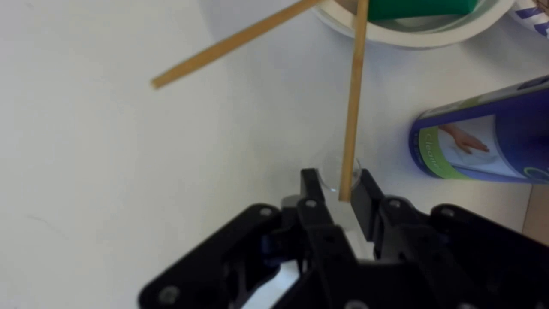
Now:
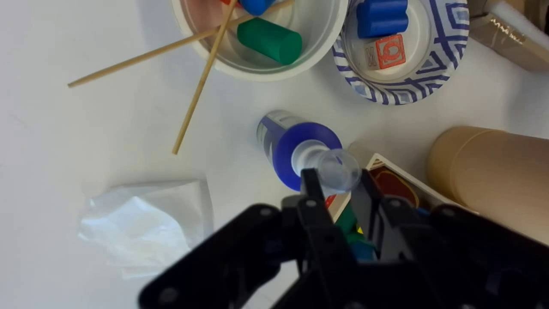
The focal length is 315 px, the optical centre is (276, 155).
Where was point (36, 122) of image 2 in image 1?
[72, 216]
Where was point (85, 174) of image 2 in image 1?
hidden
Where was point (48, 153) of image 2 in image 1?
[96, 264]
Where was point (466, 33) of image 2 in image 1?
out of view
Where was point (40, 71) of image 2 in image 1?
[69, 131]
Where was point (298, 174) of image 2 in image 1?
moved
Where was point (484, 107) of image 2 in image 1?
out of view
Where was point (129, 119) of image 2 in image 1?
[216, 176]
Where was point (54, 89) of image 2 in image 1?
[94, 155]
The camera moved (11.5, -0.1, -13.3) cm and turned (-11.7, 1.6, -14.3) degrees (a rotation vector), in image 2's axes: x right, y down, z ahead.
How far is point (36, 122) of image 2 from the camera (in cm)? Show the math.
In image 1: (72, 216)
Lens distortion: small
Corrected for the turn = (72, 216) rotated by (11.7, -1.6, 14.3) degrees = (59, 98)
Parallax in y = 98 - 122 = -24 px
Pixels from centre = 98 - 155 = -57 px
Depth = (focal length · move down - pixels from centre · move ahead) / parallax = (315 · (-0.1) - (-57) · (-13.3)) / (-24) = (-31.5 - 758.1) / (-24) = -789.6 / (-24) = 32.9 cm
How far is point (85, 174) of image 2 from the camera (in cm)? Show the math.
In image 1: hidden, so can't triangulate
Depth ≈ 33.9 cm
